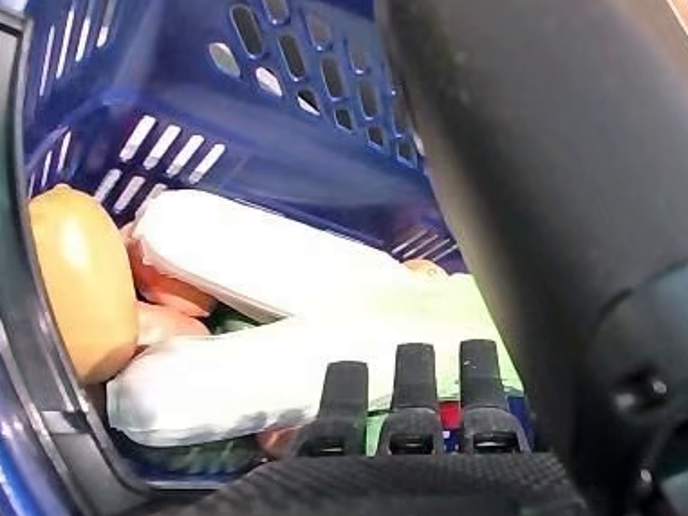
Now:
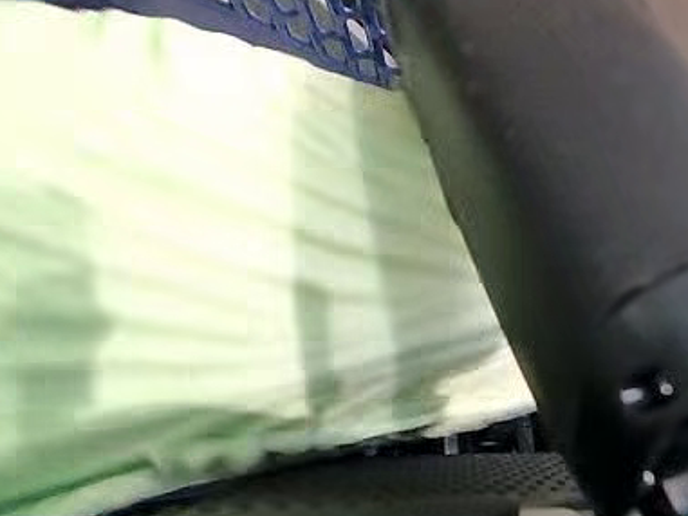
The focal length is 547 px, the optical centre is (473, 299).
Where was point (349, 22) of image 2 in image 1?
[393, 105]
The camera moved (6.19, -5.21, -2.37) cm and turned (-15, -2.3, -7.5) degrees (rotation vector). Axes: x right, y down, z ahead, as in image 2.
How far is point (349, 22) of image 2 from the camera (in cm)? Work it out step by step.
Same point in image 1: (393, 105)
Lens distortion: small
With the camera's turn undone = (393, 105) rotated by (15, 2.3, 7.5) degrees = (445, -85)
Shift in y = -85 - 22 = -107 px
Pixels from centre = -85 - 299 = -384 px
Depth = (focal length * move down - pixels from centre * move ahead) / shift = (547 * (-5.21) - (-384) * (-2.37)) / (-107) = (-2849.87 - 910.08) / (-107) = -3759.95 / (-107) = 35.1 cm
